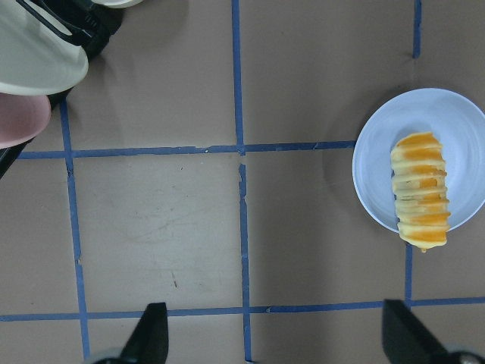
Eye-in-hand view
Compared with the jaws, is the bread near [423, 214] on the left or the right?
right
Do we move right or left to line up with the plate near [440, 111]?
right
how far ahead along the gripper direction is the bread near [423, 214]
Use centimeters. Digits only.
28.8
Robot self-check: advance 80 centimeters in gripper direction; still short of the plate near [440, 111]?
no
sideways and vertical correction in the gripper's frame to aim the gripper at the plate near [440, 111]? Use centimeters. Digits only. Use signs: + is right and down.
25.4, -11.8
